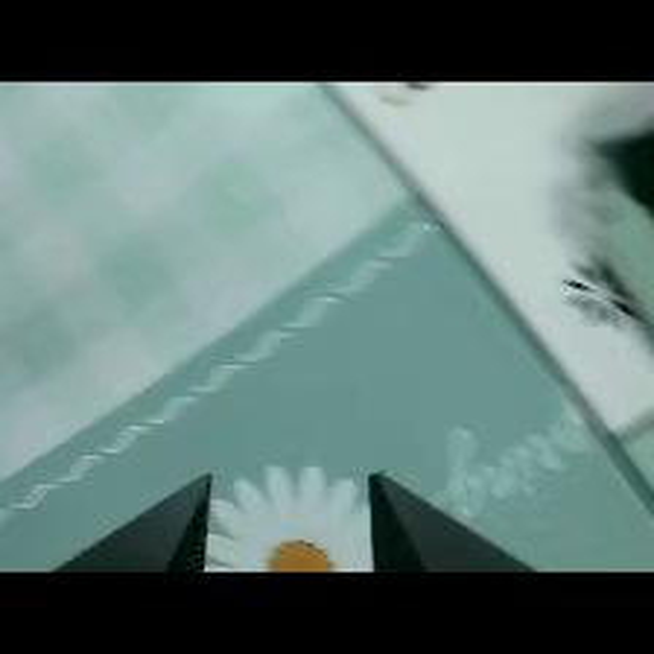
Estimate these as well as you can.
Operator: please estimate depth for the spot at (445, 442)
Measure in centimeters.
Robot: 38.1
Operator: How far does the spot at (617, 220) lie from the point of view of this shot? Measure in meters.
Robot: 0.381
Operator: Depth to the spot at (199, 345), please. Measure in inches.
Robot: 16.0
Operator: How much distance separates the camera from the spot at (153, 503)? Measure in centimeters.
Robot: 39.9
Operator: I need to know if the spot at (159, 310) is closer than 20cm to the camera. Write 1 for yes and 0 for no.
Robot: 0
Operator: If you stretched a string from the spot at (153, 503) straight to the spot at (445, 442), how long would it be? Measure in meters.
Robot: 0.175
